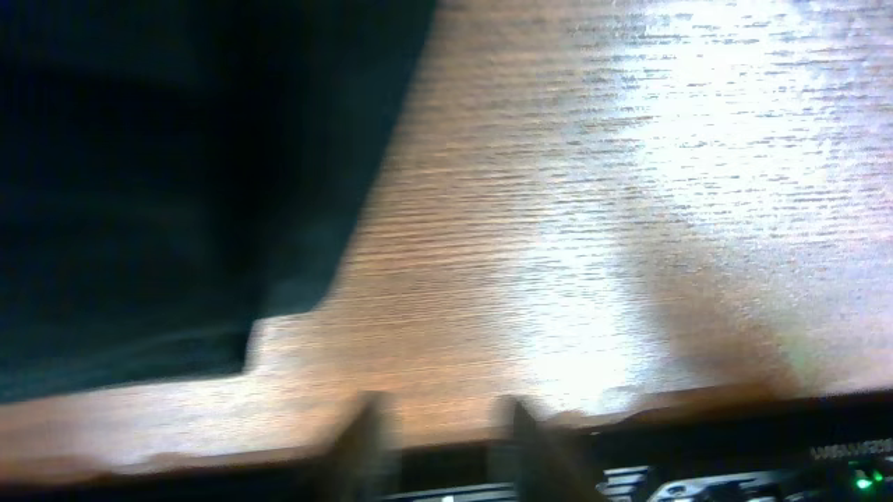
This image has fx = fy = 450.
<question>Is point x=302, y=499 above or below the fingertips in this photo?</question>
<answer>In the photo, point x=302, y=499 is below the fingertips.</answer>
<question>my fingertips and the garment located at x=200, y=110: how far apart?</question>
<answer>The garment located at x=200, y=110 is 84 millimeters away.</answer>
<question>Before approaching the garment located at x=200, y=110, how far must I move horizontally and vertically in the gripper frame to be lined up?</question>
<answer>The gripper should go 53 millimeters to the left and 58 millimeters up.</answer>
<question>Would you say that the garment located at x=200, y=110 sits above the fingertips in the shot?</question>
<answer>Yes.</answer>
